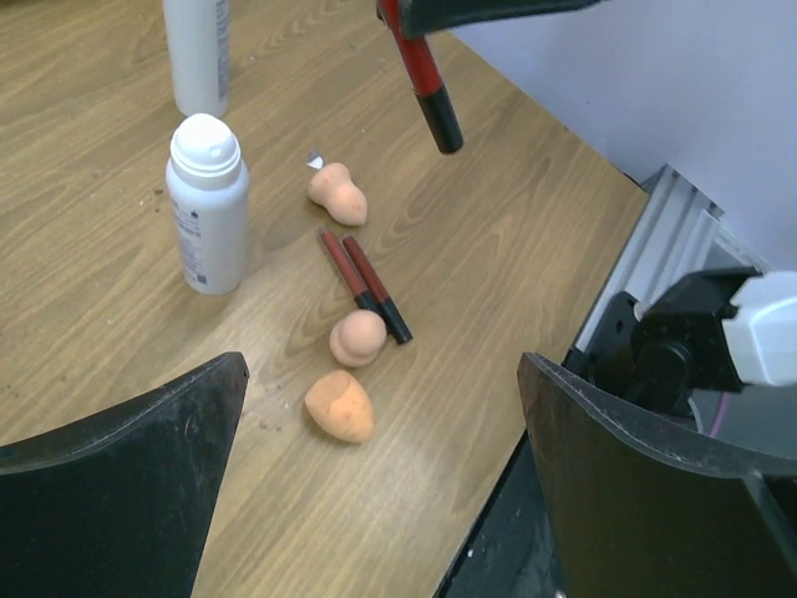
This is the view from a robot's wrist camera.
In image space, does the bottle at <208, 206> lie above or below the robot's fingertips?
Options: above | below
above
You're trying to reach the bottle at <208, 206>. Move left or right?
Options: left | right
left
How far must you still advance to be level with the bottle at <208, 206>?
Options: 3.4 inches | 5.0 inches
5.0 inches
